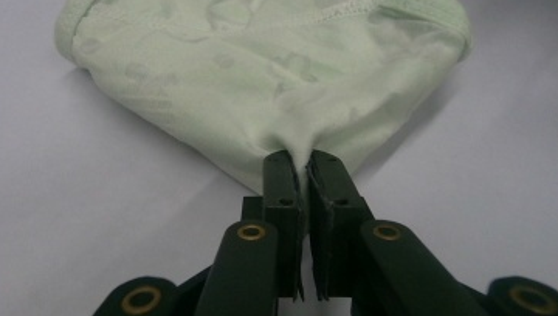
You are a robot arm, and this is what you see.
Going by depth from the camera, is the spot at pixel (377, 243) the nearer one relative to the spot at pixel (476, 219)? yes
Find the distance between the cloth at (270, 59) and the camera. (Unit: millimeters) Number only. 114
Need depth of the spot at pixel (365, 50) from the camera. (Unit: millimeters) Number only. 121
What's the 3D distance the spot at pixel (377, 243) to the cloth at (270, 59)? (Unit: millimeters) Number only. 74
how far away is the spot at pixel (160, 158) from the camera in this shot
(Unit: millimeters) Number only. 120
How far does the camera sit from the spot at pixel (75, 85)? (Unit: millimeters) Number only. 134
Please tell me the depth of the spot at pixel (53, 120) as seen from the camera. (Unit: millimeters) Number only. 124
